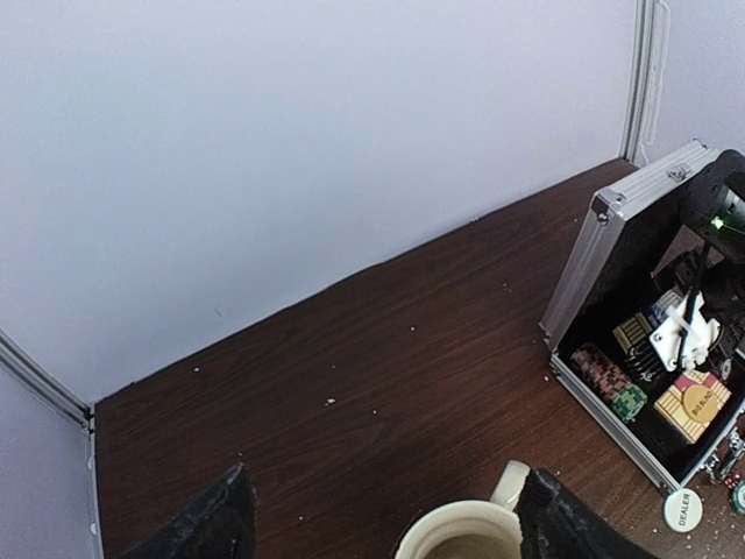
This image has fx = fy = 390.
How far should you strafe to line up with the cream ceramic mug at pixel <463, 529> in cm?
right by 6.2
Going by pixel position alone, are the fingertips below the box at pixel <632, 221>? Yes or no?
yes
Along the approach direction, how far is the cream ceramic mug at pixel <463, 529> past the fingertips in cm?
10.4
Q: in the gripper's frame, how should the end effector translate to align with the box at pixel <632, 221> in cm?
right by 18.2 and up by 3.2
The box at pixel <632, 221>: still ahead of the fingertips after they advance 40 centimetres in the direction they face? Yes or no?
no
